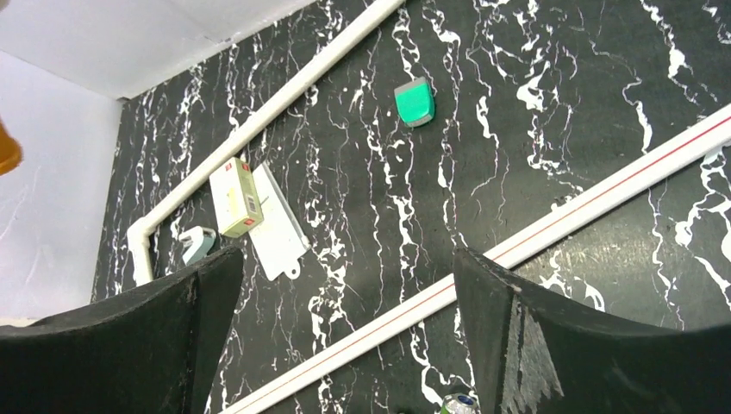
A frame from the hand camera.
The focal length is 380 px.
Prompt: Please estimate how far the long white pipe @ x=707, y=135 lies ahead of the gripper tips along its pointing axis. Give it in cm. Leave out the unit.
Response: 15.7

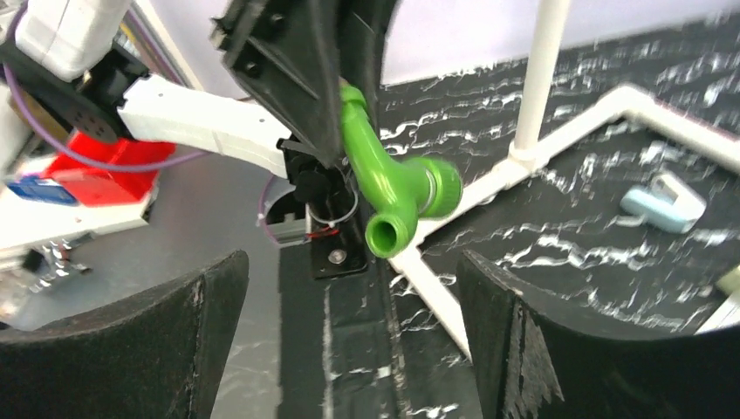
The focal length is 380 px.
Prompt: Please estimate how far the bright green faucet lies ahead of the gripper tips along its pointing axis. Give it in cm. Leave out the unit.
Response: 5.1

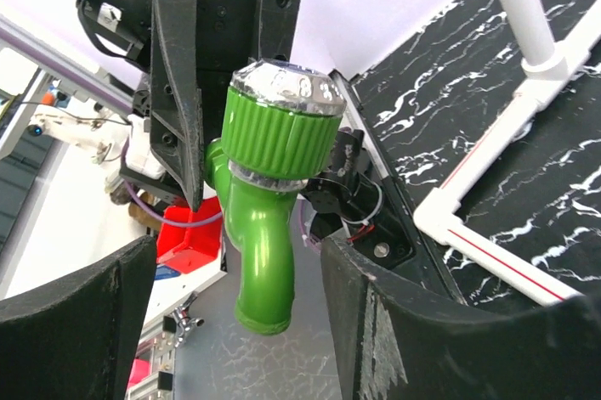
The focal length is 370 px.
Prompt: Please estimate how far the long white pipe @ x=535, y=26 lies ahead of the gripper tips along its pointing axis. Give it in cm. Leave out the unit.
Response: 24.8

